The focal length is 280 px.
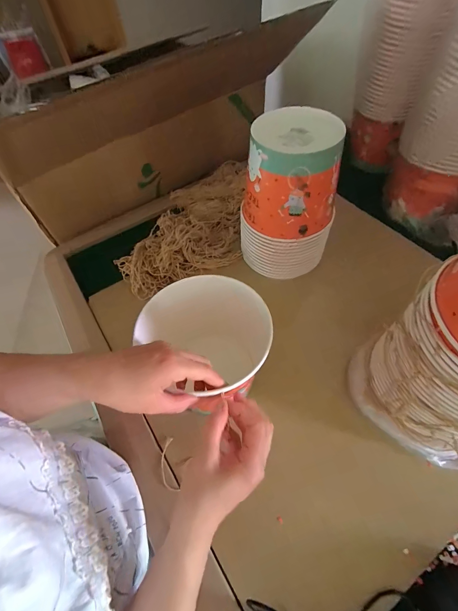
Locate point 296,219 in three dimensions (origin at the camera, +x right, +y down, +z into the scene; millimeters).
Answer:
(103, -132, 442)

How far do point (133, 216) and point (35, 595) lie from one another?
2.053 ft

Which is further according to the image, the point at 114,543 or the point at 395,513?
the point at 395,513

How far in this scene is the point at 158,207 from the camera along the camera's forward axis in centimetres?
67.4

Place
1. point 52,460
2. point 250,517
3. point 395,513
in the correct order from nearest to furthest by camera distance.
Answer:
point 52,460
point 395,513
point 250,517

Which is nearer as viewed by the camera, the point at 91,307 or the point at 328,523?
the point at 328,523

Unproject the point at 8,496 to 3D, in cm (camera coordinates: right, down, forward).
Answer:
(-18.2, 15.7, 23.1)

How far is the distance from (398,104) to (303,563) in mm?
800

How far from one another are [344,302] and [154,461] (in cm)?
49.0

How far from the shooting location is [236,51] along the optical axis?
49.7 cm

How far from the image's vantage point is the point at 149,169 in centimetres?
67.4

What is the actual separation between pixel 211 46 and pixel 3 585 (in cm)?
65.1

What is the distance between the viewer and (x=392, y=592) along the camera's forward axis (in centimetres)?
30.1

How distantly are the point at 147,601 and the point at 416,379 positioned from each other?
33.9 cm

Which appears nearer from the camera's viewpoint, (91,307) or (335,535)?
(335,535)

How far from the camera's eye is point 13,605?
184 millimetres

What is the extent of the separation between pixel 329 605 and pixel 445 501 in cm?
18.4

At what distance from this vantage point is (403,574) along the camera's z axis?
0.308 metres

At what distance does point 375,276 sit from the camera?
0.613 m

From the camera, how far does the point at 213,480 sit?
0.245 metres

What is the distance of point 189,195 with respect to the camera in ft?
2.223

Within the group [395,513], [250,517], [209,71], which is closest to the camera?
[395,513]

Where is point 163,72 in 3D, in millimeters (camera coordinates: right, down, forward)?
(-103, -363, 453)
